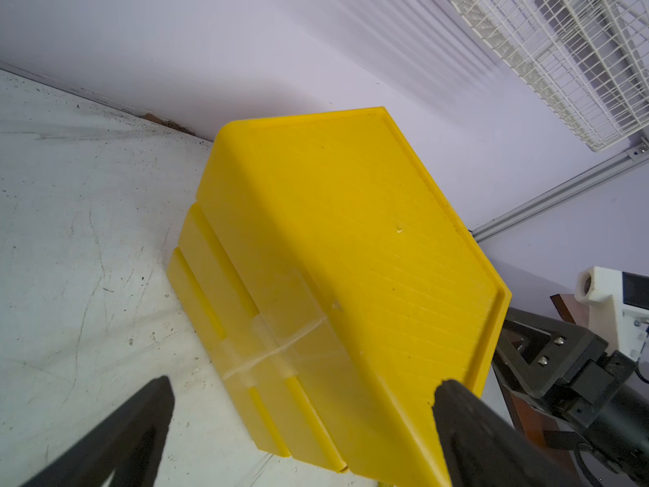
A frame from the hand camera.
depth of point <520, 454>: 0.068 m.
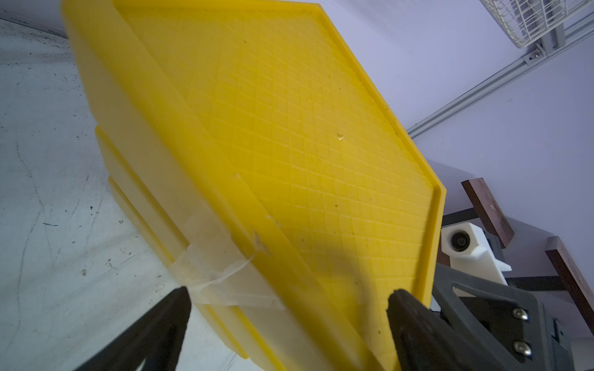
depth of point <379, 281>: 0.107 m.
